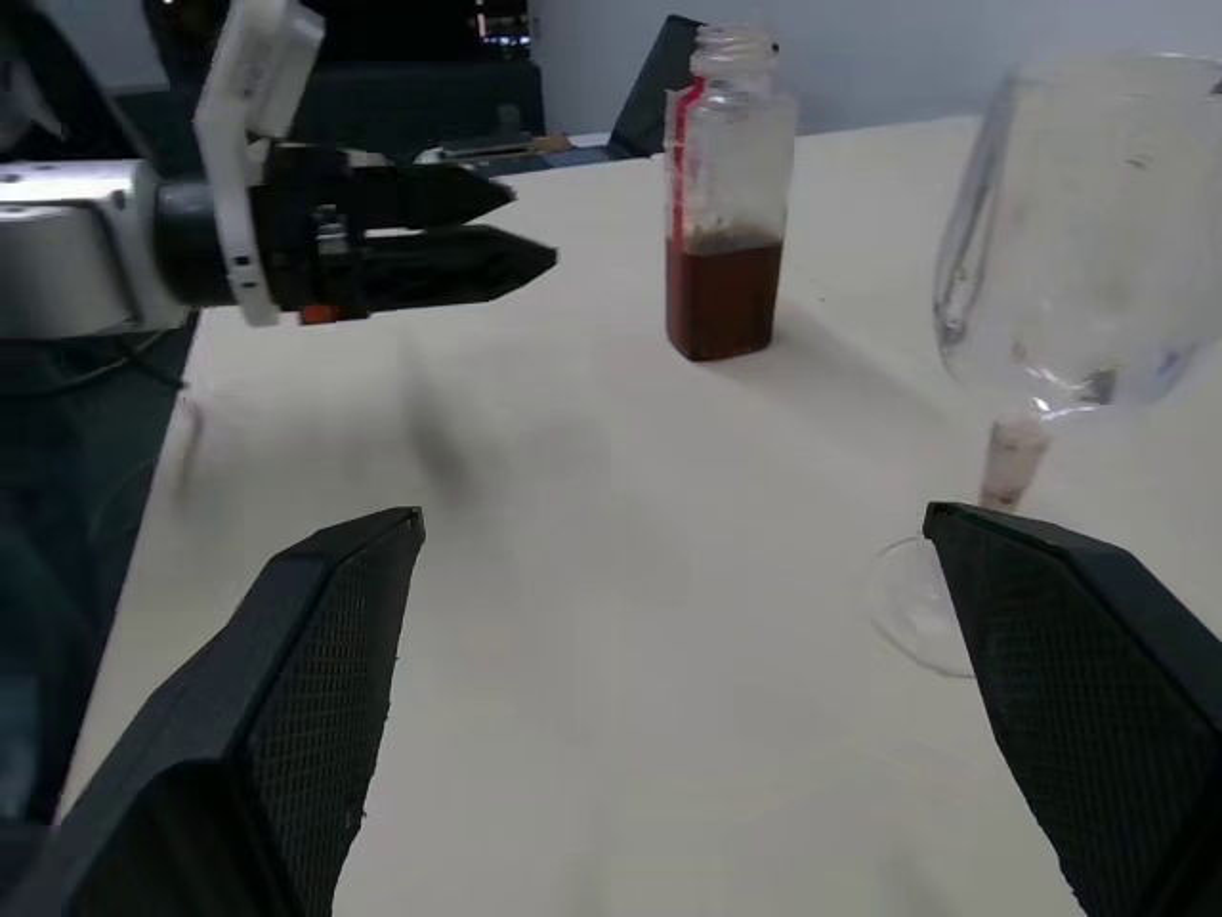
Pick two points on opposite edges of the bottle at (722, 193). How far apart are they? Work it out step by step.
True size ≈ 5.6 cm
Edge pixels: (667, 191), (787, 196)
Apparent size = √((787 - 667)² + (196 - 191)²) = 120 px
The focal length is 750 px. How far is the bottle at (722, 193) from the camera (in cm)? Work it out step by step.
Distance from the camera = focal length · true size / apparent size = 750 · 5.6 / 120 = 35.0 cm
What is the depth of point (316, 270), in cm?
27.0
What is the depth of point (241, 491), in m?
0.324
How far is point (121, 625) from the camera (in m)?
0.268
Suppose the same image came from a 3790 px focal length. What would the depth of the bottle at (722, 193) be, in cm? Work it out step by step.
Distance from the camera = focal length · true size / apparent size = 3790 · 5.6 / 120 = 176.9 cm
